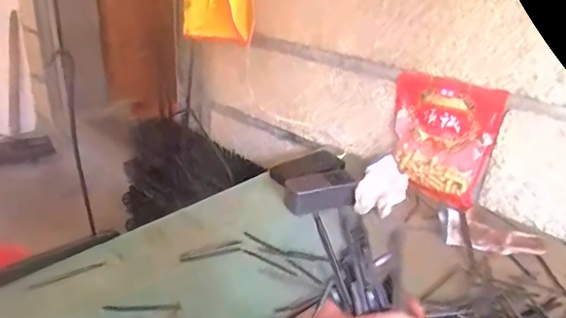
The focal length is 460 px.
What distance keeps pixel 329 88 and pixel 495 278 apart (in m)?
0.60

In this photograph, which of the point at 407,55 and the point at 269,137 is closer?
the point at 407,55

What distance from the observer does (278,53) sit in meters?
1.15

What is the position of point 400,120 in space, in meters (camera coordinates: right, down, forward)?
(0.250, -0.082, 0.968)

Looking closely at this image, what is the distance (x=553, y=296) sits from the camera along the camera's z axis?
66.4 cm

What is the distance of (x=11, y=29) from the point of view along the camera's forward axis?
2289mm

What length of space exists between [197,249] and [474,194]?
1.734ft

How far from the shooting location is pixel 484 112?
0.84 m

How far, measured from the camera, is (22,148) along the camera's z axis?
7.403ft

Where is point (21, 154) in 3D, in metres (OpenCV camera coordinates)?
(-1.290, -0.020, 2.241)

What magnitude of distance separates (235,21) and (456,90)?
565 mm

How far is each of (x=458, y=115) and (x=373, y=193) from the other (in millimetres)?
222

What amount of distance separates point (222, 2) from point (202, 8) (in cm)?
5.9

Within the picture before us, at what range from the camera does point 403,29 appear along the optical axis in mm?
886

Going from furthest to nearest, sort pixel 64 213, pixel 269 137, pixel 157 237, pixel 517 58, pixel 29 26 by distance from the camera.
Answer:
pixel 29 26 > pixel 64 213 > pixel 269 137 > pixel 517 58 > pixel 157 237

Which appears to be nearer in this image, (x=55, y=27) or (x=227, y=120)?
(x=227, y=120)

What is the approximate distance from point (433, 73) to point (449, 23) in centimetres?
9.6

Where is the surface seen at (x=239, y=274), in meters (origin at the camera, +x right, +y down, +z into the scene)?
(-0.067, 0.179, 0.706)

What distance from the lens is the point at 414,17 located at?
867mm

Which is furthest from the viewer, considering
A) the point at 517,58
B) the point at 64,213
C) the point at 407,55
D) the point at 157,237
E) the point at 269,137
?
the point at 64,213

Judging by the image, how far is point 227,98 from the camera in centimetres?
133.0

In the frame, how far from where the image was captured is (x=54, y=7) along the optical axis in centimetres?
224.0
